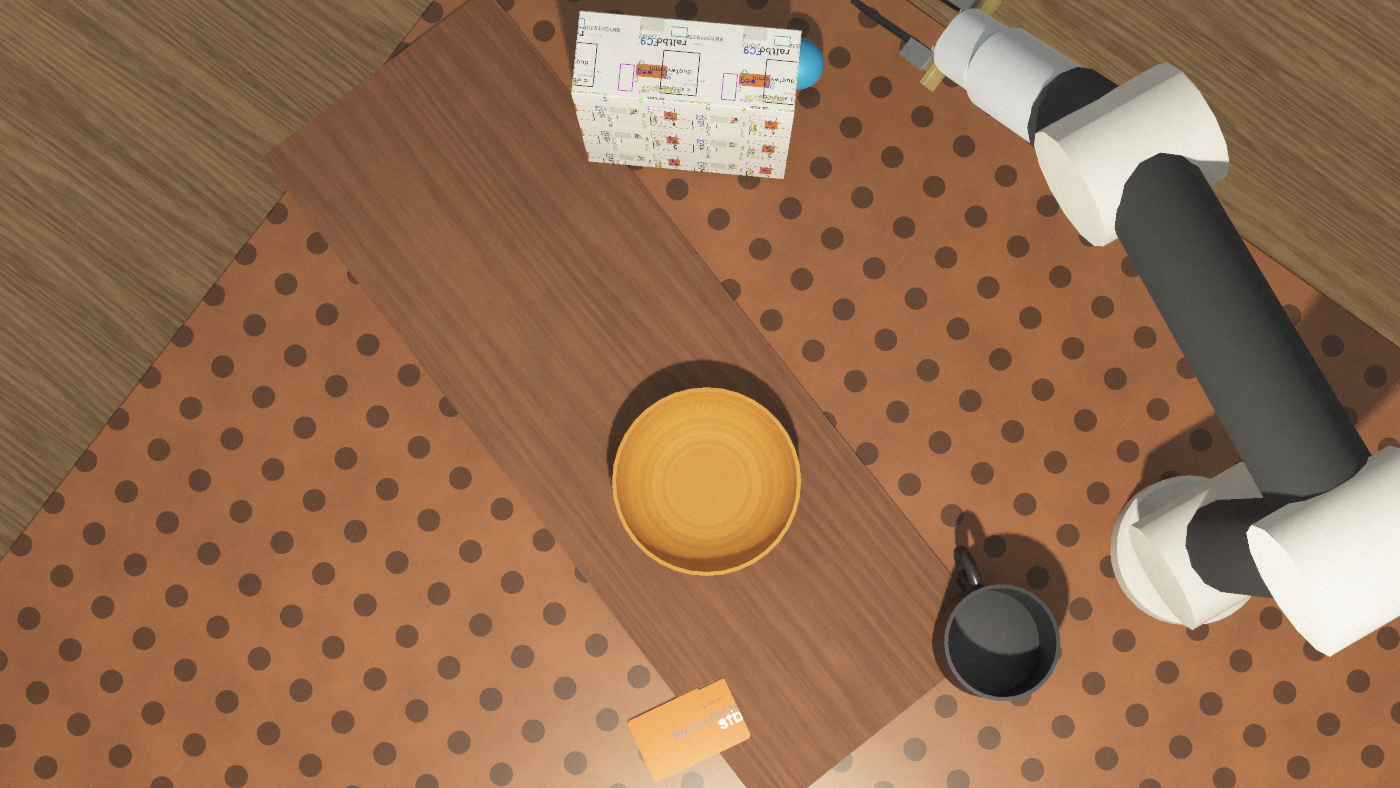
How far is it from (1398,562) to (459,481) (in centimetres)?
77.3

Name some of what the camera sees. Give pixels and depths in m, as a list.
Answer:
- bowl (706, 481): 1.658 m
- mug (994, 637): 1.642 m

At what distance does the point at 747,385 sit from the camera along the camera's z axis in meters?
1.671

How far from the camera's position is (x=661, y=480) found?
1.658 metres

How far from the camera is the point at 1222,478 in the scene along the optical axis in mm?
1536

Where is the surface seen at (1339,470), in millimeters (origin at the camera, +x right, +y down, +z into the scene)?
(386, 46, 1224)

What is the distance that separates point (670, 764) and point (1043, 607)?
32.6 cm

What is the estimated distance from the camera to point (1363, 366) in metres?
1.673

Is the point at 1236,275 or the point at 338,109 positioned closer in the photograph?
the point at 1236,275

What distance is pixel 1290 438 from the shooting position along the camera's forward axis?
1242 mm

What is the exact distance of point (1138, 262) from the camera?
1.351 metres

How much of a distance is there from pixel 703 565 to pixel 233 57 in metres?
1.249

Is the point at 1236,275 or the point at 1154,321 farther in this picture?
the point at 1154,321

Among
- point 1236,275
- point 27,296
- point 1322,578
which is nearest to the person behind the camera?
point 1322,578

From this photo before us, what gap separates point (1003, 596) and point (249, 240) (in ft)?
2.260

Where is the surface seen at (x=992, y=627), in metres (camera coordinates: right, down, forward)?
(0.237, 0.189, 1.643)

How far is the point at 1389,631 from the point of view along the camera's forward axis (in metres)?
1.648

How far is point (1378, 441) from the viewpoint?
1.666m
